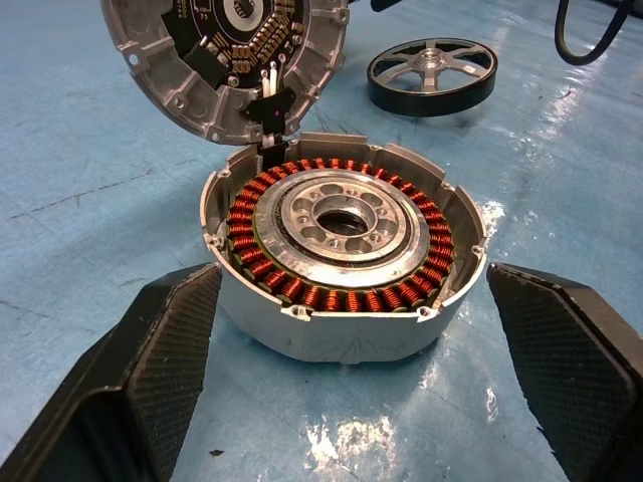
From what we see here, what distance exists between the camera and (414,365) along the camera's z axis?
0.127 m

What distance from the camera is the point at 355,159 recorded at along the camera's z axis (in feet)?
0.544

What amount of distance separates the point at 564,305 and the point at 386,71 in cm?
23.8

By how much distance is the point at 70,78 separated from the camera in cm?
22.3

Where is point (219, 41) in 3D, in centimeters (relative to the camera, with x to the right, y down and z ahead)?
(-3.3, -6.4, 12.4)

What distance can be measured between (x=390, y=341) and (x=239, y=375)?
0.045 metres

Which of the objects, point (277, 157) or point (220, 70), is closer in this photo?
point (220, 70)

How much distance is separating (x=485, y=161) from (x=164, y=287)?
0.669 feet

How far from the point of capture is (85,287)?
0.128 meters

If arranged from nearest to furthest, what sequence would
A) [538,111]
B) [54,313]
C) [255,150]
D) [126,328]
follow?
[126,328]
[54,313]
[255,150]
[538,111]

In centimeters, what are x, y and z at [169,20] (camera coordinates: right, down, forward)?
(-4.4, -6.4, 11.1)

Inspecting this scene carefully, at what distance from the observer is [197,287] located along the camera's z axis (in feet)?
0.285

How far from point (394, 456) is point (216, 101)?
0.392 feet

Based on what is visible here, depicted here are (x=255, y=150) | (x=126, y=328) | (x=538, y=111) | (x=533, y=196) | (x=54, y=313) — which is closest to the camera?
(x=126, y=328)

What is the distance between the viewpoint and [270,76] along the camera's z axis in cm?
14.0

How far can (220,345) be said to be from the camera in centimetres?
12.2

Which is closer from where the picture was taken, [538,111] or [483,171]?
[483,171]

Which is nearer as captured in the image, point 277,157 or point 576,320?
point 576,320

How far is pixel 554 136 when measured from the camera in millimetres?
266

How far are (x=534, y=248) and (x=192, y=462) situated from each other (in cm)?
16.3

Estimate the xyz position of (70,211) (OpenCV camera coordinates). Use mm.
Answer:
(-97, -13, 151)

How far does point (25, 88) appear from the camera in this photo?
8.19 inches

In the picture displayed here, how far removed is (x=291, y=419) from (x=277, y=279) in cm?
3.9
